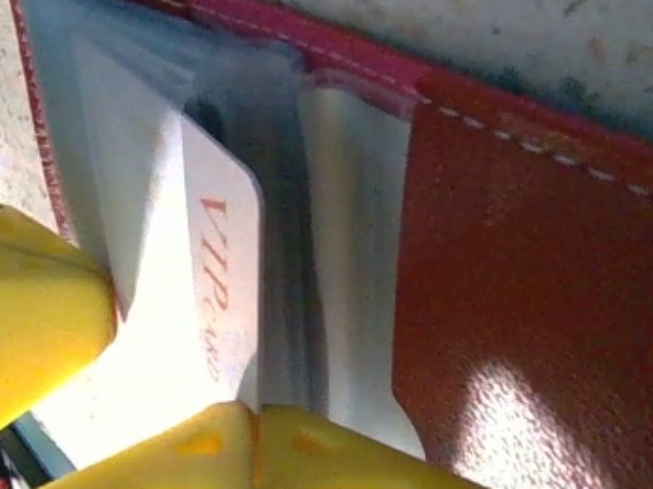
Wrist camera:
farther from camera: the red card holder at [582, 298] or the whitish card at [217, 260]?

whitish card

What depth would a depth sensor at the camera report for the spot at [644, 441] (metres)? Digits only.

0.068

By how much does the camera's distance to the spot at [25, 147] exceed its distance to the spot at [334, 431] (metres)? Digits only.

0.102

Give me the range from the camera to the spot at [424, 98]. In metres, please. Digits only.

0.071

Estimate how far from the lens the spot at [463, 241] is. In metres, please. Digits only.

0.074

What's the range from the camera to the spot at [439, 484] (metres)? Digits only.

0.073

